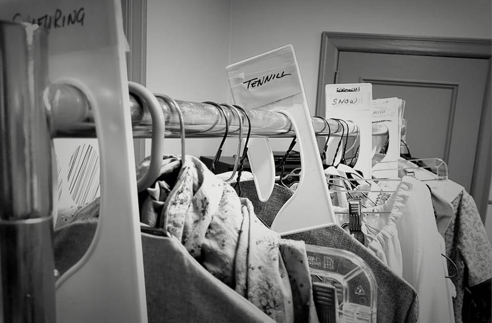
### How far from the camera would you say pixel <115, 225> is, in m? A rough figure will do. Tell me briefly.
The z-distance from the camera to pixel <115, 225> is 0.35 m.

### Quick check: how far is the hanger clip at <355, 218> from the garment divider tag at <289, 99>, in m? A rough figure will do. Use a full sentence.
The direct distance between the hanger clip at <355, 218> and the garment divider tag at <289, 99> works out to 0.25 m.

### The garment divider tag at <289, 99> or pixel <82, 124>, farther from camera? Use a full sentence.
Comparing pixel <82, 124> and the garment divider tag at <289, 99>, the more distant object is the garment divider tag at <289, 99>.

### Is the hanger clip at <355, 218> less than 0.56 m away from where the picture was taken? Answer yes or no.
no

